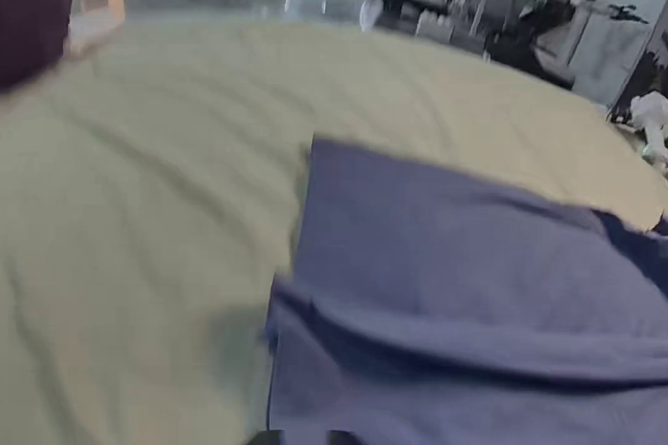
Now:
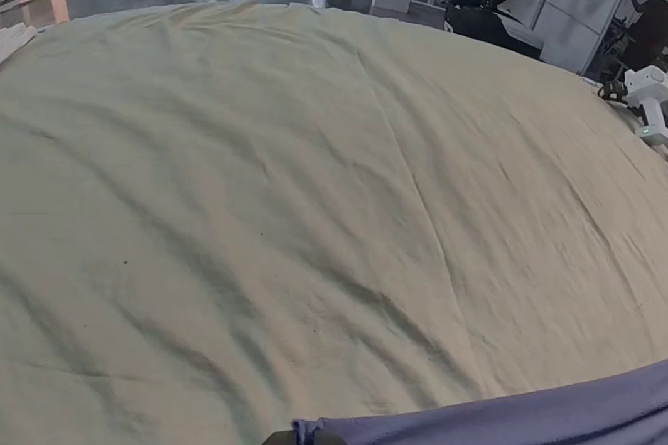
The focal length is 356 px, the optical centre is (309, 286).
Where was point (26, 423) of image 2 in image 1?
[165, 231]
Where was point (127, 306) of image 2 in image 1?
[244, 179]
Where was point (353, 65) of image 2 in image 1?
[395, 73]
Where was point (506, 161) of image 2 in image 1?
[503, 145]
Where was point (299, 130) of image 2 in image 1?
[355, 107]
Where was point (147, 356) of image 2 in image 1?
[258, 202]
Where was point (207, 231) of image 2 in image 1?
[296, 150]
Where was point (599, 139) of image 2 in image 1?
[594, 147]
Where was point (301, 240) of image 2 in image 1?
[356, 162]
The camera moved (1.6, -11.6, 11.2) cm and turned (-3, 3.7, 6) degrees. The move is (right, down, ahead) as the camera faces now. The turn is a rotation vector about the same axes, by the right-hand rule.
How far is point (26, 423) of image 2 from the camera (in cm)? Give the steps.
Same point in image 1: (165, 231)
Lens distortion: too large to triangulate
Estimated depth: about 14.0 cm
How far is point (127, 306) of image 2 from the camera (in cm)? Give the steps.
Same point in image 1: (244, 179)
Lens distortion: too large to triangulate
Estimated depth: about 18.6 cm
